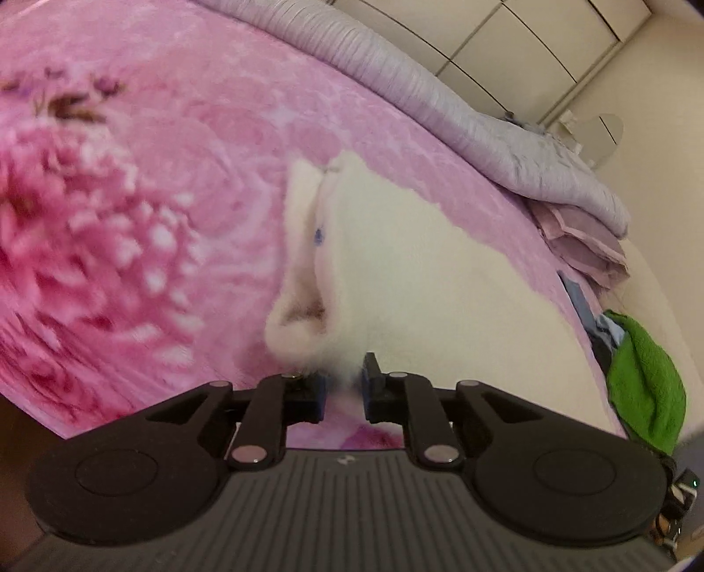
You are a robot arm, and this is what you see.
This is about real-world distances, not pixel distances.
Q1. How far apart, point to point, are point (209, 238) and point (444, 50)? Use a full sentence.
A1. The straight-line distance between point (209, 238) and point (444, 50) is 1.996m.

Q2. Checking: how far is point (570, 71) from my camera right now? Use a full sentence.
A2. The range from the camera to point (570, 71) is 1.452m.

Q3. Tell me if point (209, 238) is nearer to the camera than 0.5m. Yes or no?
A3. Yes

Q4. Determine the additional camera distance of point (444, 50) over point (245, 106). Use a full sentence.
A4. The camera's distance to point (444, 50) is greater than its distance to point (245, 106) by 1.183m.

